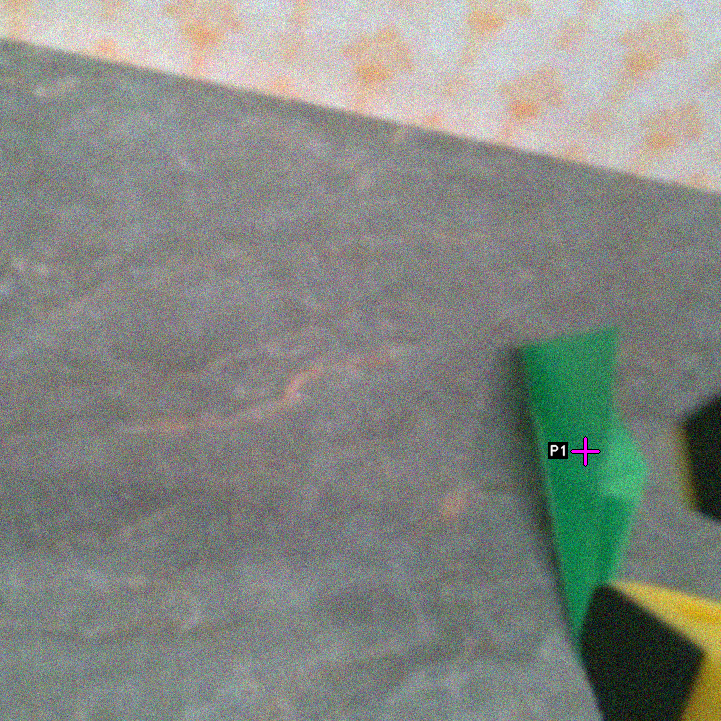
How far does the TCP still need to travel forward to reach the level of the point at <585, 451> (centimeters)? 22.6 cm
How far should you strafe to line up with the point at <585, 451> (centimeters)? 16.9 cm to the right
